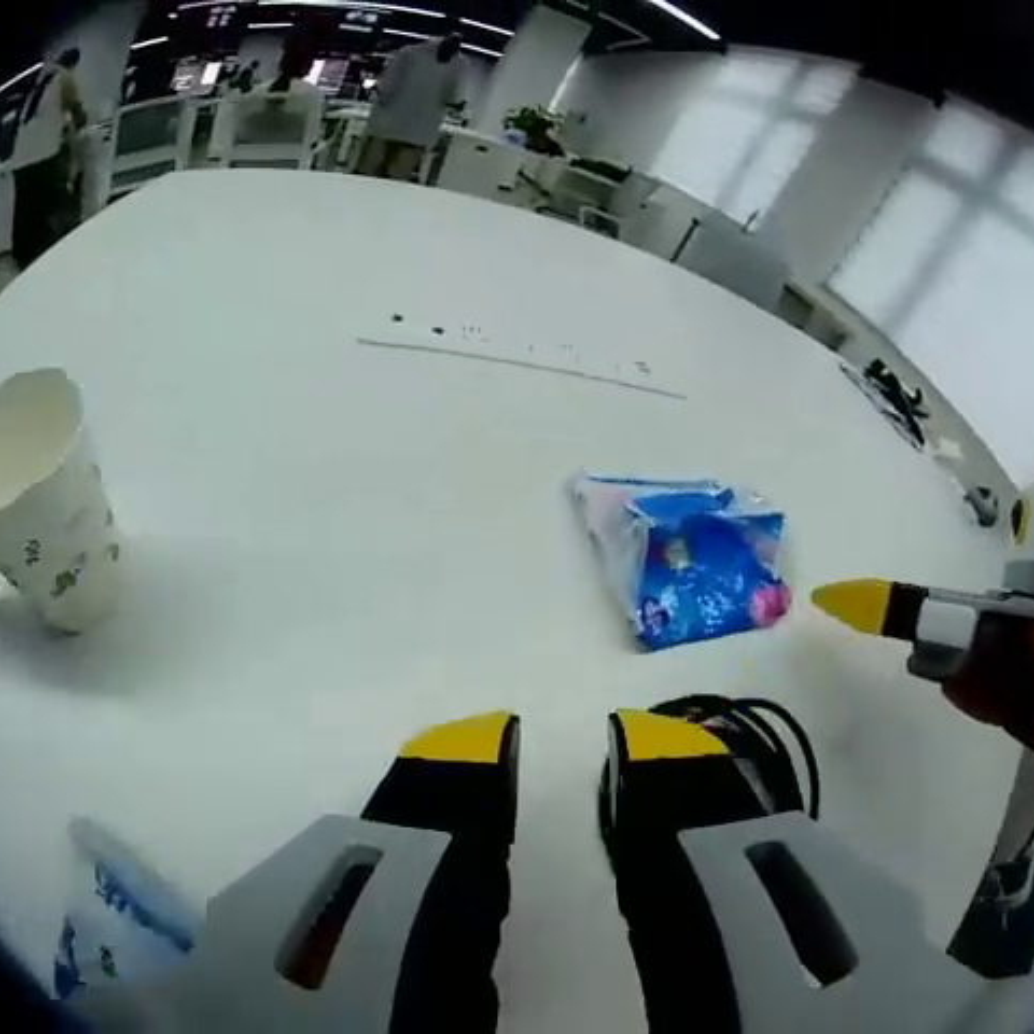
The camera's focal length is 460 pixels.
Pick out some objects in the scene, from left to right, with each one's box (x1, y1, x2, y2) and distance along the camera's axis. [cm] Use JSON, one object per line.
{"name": "blue plastic packet", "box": [571, 474, 791, 651], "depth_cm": 24.2}
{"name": "black coiled cable", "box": [599, 694, 821, 834], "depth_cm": 19.5}

